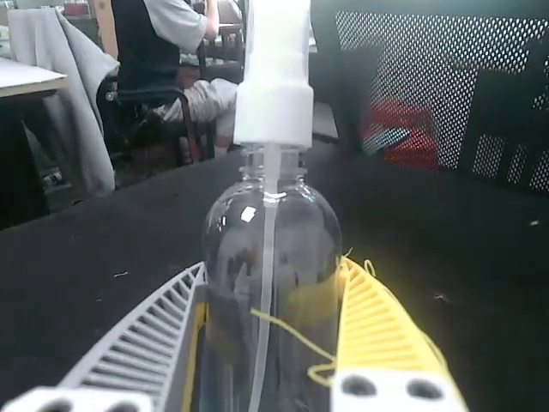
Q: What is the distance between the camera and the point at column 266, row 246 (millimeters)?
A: 104 mm
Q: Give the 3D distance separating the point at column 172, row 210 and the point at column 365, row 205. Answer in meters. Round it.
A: 0.20 m
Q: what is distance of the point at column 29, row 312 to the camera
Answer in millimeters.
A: 282 mm
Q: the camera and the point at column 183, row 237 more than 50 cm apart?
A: no
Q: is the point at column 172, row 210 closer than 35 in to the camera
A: yes
